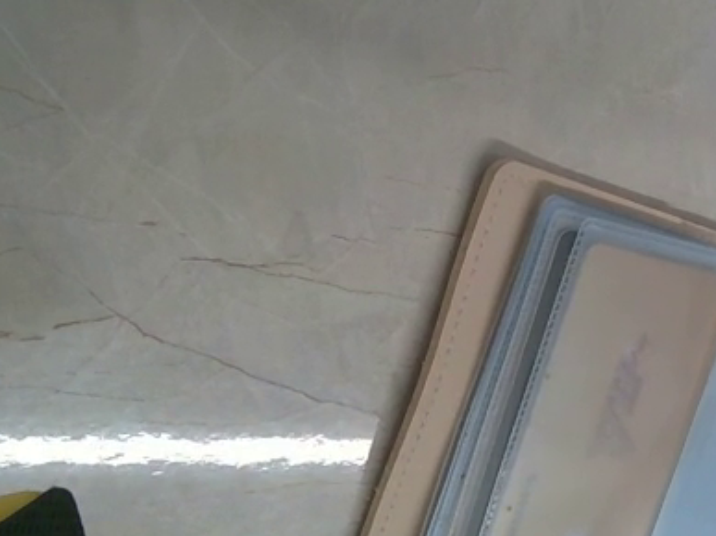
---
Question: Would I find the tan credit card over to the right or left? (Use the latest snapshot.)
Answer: right

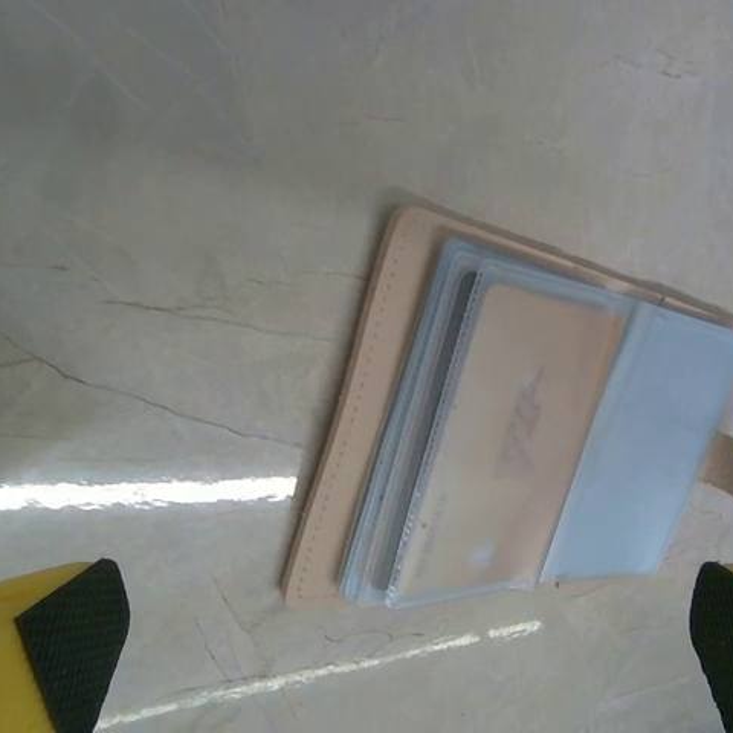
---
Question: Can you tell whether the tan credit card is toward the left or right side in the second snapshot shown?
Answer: right

